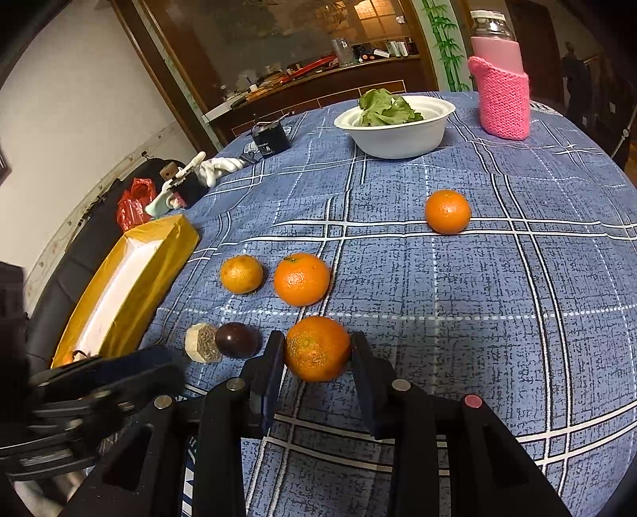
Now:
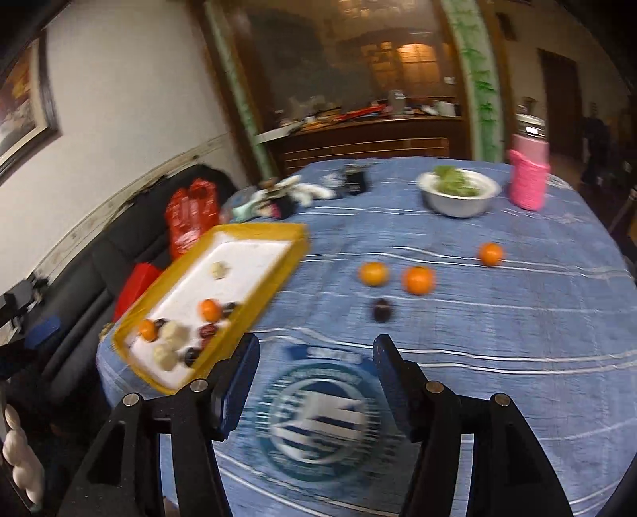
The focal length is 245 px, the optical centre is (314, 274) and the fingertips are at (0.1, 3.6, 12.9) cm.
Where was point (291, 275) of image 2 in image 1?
[171, 284]
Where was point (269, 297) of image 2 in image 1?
[140, 320]
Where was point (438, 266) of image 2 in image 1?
[348, 244]
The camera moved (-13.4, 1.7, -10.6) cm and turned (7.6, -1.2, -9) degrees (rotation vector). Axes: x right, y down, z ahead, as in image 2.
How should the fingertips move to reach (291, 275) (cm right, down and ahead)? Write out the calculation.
In image 1: (171, 284)
Lens distortion: too large to triangulate
Depth by eye ≈ 36.1 cm
Right of the camera = (x − centre x) × depth / focal length = (291 − 314) × 36.1 / 245 = -3.4 cm
Down from the camera = (y − centre y) × depth / focal length = (275 − 274) × 36.1 / 245 = 0.1 cm
Offset = (right, down, depth) − fingertips = (-3.4, 0.1, 36.1) − (0.1, 3.6, 12.9) = (-3.5, -3.5, 23.2) cm
Between the fingers? no
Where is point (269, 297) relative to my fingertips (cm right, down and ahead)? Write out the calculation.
In image 1: (140, 320)
Lens distortion: too large to triangulate
Depth by eye ≈ 31.8 cm
Right of the camera = (x − centre x) × depth / focal length = (269 − 314) × 31.8 / 245 = -5.8 cm
Down from the camera = (y − centre y) × depth / focal length = (297 − 274) × 31.8 / 245 = 3.0 cm
Offset = (right, down, depth) − fingertips = (-5.8, 3.0, 31.8) − (0.1, 3.6, 12.9) = (-5.9, -0.6, 18.9) cm
Between the fingers? no
